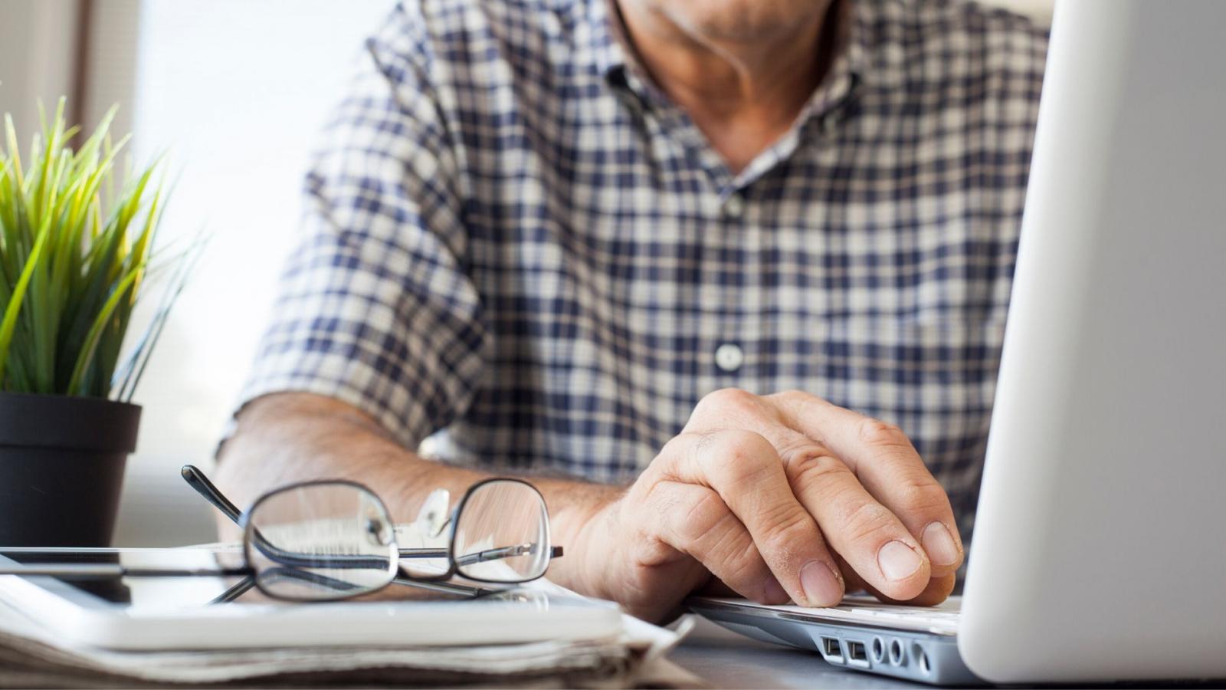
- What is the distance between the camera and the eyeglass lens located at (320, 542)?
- Depth: 50 centimeters.
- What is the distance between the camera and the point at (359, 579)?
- Depth: 51 centimeters.
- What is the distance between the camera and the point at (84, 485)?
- Depth: 73 centimeters.
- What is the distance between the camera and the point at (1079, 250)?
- Depth: 46 centimeters.
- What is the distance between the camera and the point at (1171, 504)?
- Depth: 47 centimeters.
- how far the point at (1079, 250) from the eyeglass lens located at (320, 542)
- ~24 centimeters
